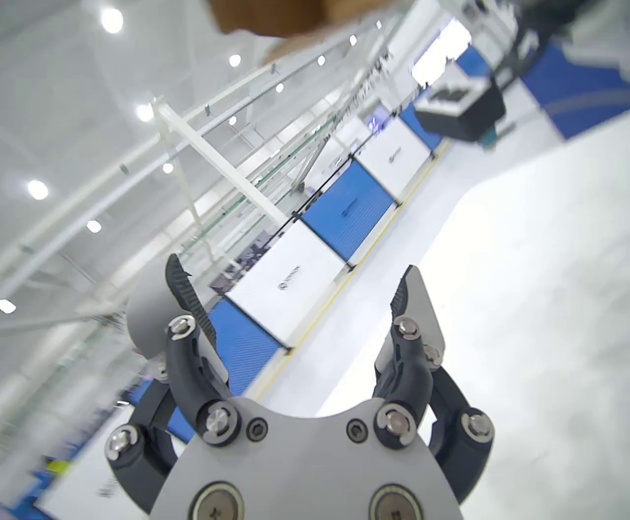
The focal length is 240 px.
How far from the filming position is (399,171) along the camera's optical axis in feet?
12.369

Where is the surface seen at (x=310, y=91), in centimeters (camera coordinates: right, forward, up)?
(10.9, 690.6, 525.4)

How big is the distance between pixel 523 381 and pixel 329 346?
6.406ft

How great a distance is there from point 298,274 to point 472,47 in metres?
6.290

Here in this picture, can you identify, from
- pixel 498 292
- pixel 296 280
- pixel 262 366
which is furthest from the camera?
pixel 296 280

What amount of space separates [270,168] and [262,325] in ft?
18.796

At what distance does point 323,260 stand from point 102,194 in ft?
11.455

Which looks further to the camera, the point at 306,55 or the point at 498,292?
the point at 306,55

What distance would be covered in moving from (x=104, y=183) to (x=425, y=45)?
8043 mm

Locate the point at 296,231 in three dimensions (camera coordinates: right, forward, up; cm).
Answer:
(-13.7, 307.3, 45.3)

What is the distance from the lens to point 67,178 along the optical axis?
3.963m

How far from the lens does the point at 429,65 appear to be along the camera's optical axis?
5.873 metres

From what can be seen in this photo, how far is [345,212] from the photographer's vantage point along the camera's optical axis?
10.965ft

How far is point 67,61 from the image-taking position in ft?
9.927

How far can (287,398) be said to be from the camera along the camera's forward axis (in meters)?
1.983

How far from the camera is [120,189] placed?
11.173 feet

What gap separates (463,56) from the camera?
14.762ft

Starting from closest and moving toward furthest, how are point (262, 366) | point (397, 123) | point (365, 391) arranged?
1. point (365, 391)
2. point (262, 366)
3. point (397, 123)

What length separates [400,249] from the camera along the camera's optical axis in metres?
2.419

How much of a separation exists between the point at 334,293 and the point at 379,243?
0.891 m

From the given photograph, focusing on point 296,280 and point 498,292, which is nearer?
point 498,292

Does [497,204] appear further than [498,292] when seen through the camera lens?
Yes

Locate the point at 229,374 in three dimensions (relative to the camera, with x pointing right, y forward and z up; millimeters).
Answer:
(-836, 2526, -1180)
